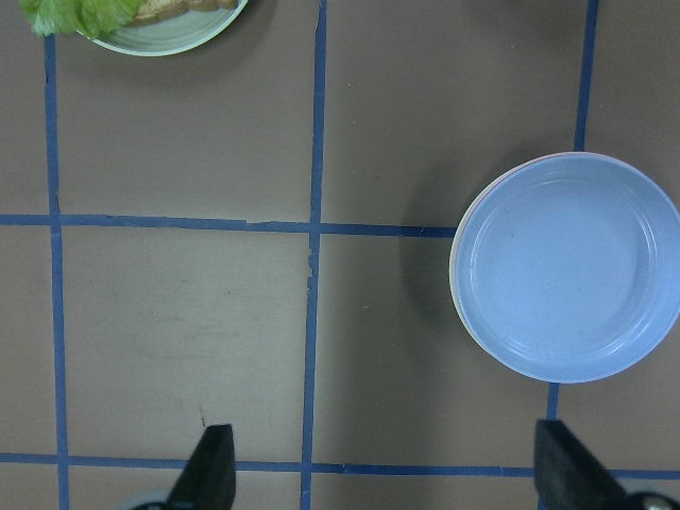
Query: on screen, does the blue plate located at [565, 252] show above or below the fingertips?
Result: In the image, the blue plate located at [565, 252] is above the fingertips.
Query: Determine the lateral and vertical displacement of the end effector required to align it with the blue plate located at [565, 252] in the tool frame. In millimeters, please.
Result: Go 193 mm to the right and 28 mm up.
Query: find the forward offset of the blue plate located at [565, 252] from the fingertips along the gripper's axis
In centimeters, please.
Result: Around 30.6 cm to go.
